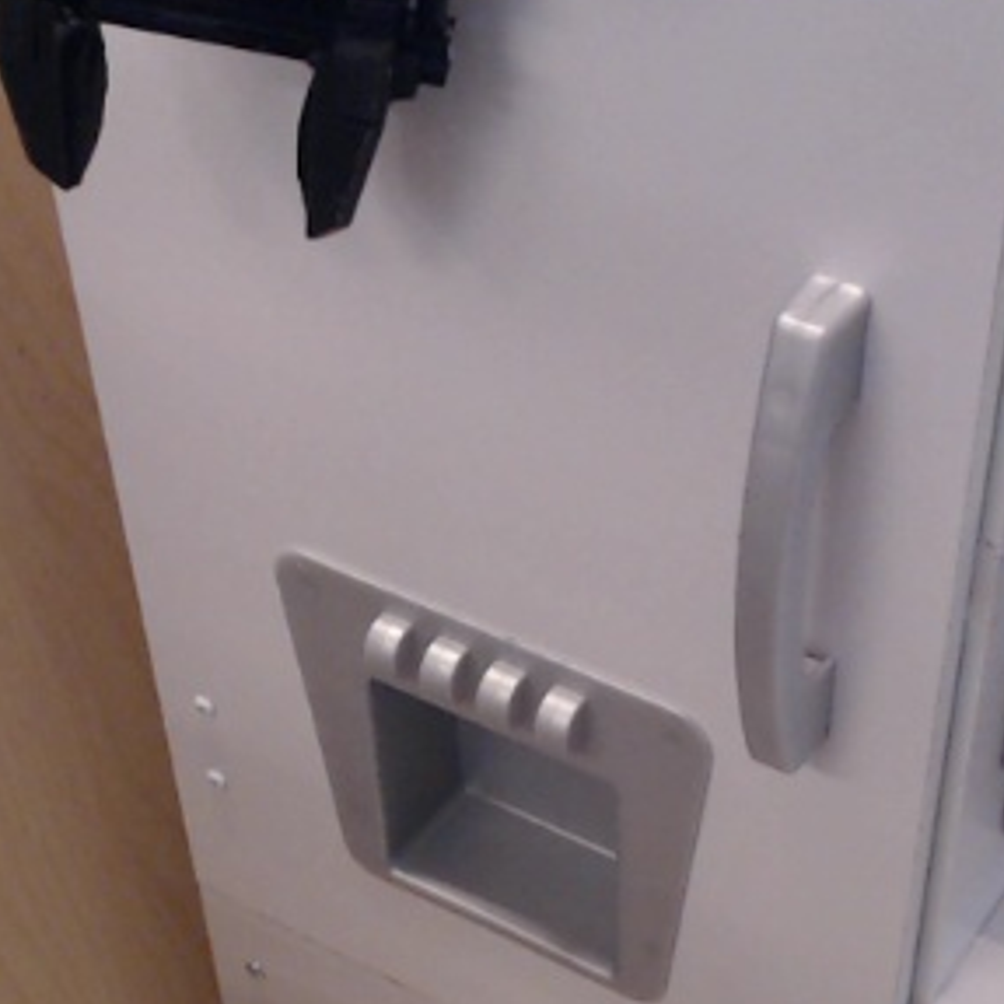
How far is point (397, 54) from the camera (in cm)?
42.6
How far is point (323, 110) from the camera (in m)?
0.428
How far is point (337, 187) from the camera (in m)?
0.444
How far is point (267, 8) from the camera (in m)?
0.425
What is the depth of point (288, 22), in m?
0.424
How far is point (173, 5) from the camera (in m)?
0.425
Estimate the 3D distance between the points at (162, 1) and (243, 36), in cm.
1.7
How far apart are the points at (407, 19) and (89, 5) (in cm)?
6.4
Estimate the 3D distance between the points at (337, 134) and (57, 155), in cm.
6.3
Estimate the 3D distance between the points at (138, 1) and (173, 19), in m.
0.007
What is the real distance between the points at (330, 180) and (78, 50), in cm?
5.9
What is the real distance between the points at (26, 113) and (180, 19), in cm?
4.0
